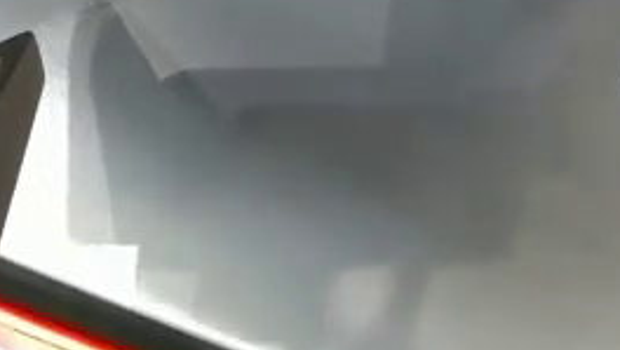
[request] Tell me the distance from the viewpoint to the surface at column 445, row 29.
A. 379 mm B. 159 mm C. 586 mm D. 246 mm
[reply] B
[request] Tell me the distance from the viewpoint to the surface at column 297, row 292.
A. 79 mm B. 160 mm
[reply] B
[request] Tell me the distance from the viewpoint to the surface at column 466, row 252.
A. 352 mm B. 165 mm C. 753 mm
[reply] B
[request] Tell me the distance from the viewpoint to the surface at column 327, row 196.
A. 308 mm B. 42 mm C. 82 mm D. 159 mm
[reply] D
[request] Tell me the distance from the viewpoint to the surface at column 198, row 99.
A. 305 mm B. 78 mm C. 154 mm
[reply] C
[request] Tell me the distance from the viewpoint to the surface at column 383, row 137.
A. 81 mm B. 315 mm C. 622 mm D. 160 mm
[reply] D
